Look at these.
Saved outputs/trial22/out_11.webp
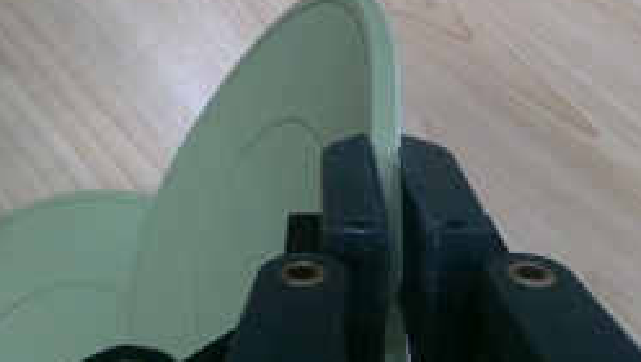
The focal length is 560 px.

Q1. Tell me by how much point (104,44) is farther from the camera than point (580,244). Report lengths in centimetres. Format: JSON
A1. {"result_cm": 4.7}

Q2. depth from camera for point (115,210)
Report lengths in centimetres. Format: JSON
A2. {"result_cm": 23.4}

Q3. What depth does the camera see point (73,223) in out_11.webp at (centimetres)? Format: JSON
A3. {"result_cm": 23.3}

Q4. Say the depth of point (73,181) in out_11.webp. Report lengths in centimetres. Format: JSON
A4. {"result_cm": 25.3}

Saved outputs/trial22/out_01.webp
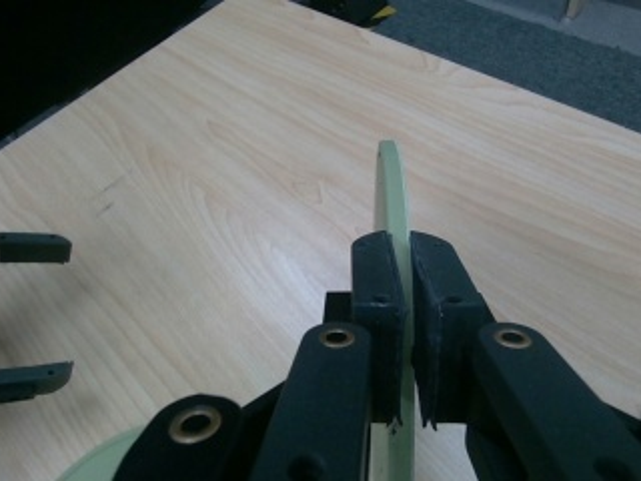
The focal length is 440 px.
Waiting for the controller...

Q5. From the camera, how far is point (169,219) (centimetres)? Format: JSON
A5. {"result_cm": 35.9}

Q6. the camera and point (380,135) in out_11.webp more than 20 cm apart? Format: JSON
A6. {"result": false}

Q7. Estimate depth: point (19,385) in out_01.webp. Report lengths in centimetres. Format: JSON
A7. {"result_cm": 24.6}

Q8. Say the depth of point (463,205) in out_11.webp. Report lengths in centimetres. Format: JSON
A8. {"result_cm": 8.3}

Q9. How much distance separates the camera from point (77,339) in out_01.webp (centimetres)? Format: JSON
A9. {"result_cm": 31.8}

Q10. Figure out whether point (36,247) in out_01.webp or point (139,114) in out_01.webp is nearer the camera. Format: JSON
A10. {"result": "point (36,247) in out_01.webp"}

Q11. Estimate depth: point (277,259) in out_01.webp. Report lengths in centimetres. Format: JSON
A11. {"result_cm": 31.4}

